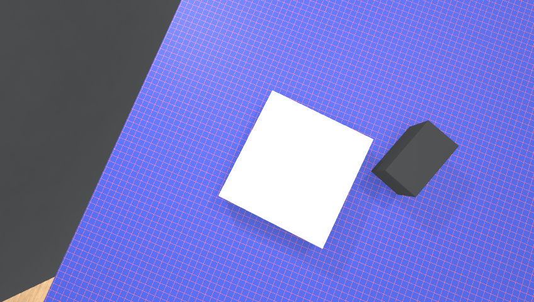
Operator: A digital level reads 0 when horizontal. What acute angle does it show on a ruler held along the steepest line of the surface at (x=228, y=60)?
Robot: About 0°.
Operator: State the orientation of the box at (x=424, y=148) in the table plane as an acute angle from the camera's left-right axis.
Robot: About 48°.
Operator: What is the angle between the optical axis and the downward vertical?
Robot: About 5°.
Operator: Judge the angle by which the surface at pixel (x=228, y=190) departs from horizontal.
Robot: About 0°.
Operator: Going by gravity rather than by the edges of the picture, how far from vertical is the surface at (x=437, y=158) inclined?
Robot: About 90°.
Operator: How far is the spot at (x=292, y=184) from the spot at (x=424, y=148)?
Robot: About 238 mm.
